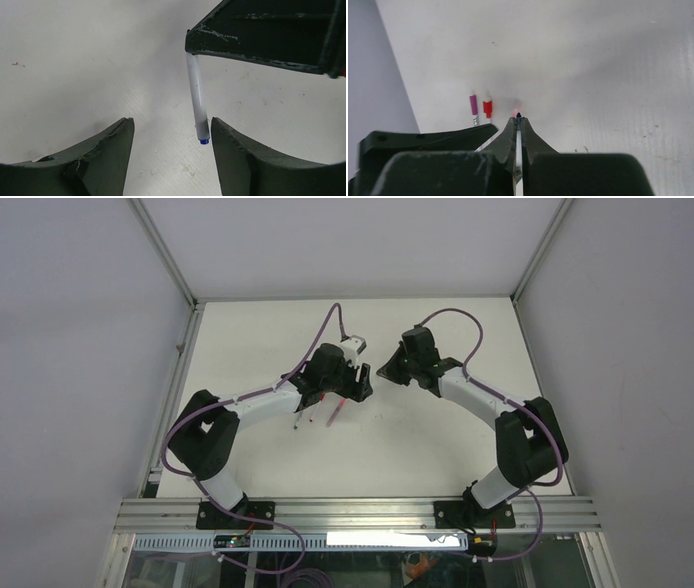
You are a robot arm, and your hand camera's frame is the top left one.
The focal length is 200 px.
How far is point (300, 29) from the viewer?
90 mm

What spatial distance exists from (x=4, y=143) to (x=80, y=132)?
69 mm

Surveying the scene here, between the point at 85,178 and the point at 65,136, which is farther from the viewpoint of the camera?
the point at 65,136

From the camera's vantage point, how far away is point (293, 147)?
0.955ft

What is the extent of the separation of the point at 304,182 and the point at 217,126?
78 millimetres

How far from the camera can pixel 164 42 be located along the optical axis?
0.797 feet

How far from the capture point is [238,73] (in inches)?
10.65

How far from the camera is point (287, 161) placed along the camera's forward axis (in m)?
0.070

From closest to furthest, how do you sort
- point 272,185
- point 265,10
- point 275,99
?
1. point 272,185
2. point 265,10
3. point 275,99

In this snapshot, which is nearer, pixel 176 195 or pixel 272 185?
pixel 272 185

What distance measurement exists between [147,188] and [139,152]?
4.4 cm

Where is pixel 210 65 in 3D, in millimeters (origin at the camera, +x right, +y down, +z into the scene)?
(49, -42, 258)

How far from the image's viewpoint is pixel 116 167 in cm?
10.8

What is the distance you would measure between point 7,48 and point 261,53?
23.4 cm

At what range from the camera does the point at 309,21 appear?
8.7 centimetres

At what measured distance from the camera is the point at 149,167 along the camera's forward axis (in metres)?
0.229

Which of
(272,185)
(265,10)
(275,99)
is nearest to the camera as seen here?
(272,185)

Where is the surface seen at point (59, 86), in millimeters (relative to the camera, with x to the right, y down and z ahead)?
(-121, -12, 207)

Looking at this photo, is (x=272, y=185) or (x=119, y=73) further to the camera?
(x=119, y=73)

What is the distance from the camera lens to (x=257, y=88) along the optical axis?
10.92 inches

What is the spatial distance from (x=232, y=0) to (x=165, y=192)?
0.695 ft

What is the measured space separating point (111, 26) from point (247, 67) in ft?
0.613

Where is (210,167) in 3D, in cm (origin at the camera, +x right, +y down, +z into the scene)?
(4.7, 8.8, 25.0)
